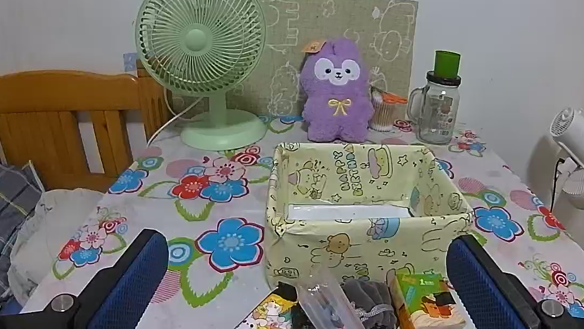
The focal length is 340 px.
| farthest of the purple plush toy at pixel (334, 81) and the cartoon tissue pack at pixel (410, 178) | The purple plush toy. |
